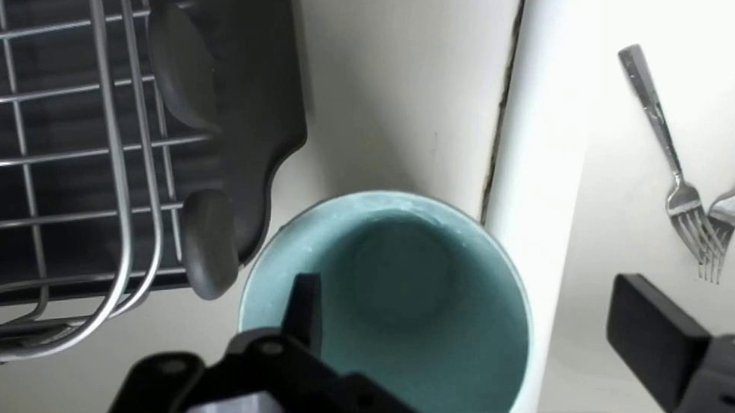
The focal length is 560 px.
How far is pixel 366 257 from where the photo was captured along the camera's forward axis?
0.293 meters

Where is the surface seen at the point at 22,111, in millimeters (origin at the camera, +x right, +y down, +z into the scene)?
(-174, -48, 282)

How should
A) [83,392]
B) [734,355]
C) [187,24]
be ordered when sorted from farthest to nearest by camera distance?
[83,392] → [187,24] → [734,355]

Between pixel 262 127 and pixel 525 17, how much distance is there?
146mm

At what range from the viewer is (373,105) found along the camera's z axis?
0.302m

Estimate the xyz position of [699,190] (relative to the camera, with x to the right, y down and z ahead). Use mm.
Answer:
(275, -13, 463)

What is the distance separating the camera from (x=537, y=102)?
0.284 metres

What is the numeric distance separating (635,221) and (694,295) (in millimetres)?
80

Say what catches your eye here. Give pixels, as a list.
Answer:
- wire dish rack [117,145]

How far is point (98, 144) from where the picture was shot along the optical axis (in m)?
0.280

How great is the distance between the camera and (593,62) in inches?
11.07

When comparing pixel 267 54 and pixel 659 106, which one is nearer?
pixel 267 54

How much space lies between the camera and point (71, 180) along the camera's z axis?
0.279 m

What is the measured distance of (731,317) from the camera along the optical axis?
46.4cm

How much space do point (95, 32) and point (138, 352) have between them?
19.2cm

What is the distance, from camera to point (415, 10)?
0.299 metres

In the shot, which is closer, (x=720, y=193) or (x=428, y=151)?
(x=428, y=151)

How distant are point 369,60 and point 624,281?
191 millimetres
